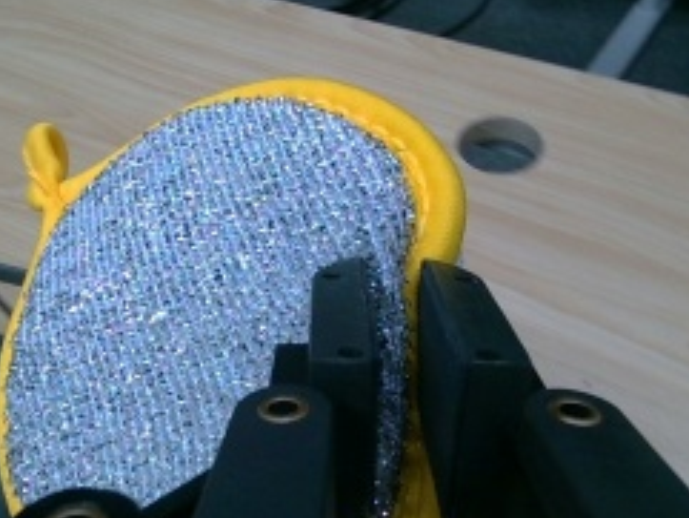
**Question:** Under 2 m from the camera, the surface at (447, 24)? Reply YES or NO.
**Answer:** YES

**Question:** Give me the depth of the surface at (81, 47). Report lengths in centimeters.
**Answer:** approx. 48.2 cm

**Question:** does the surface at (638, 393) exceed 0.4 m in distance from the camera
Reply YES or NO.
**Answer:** NO

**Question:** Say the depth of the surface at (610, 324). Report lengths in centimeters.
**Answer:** approx. 28.8 cm

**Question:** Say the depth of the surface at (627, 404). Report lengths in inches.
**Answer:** approx. 10.3 in

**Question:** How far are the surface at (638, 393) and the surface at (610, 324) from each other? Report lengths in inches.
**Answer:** approx. 1.4 in

